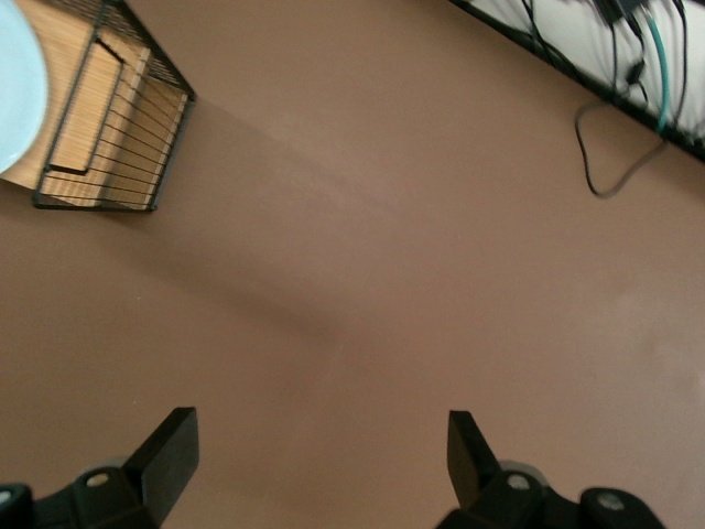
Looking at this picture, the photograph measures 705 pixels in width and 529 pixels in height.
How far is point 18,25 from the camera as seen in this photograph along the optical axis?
348 millimetres

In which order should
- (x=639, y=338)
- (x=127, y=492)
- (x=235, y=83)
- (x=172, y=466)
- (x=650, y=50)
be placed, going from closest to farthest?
(x=127, y=492) < (x=172, y=466) < (x=235, y=83) < (x=650, y=50) < (x=639, y=338)

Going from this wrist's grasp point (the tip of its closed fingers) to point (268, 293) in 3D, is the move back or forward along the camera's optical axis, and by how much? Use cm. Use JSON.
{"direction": "forward", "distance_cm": 40.0}

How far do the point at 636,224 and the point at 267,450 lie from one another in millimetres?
623

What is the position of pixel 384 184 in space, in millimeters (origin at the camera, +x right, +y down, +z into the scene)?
(39, -108, 567)

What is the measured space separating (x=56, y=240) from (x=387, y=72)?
467 mm

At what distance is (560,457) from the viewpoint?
65.0cm

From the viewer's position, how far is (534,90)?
0.580m

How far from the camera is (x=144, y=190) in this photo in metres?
0.515

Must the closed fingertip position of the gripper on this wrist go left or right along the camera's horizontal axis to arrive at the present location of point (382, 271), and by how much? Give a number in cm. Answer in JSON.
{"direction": "right", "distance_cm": 4.8}

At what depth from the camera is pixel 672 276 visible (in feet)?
2.099

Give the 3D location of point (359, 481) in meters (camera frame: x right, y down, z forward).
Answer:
(0.006, 0.309, 0.610)

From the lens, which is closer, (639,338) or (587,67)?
(587,67)

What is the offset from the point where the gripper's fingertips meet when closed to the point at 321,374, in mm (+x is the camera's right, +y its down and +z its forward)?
(-36, 88, 421)

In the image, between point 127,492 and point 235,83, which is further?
point 235,83

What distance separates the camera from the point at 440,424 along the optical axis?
61.7 cm

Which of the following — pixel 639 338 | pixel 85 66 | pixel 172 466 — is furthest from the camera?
pixel 639 338

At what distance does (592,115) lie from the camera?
1.951ft

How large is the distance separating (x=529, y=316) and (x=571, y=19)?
0.409 metres

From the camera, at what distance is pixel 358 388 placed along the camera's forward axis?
59.4cm

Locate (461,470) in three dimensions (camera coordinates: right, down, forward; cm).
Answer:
(3.2, 6.2, 12.8)

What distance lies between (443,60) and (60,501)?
0.593 m

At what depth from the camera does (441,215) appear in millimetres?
582

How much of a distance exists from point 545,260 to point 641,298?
17.0 cm

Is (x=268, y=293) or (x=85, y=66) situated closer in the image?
(x=85, y=66)

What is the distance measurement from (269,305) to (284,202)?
0.452 ft

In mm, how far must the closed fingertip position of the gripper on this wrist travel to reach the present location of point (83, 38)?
394
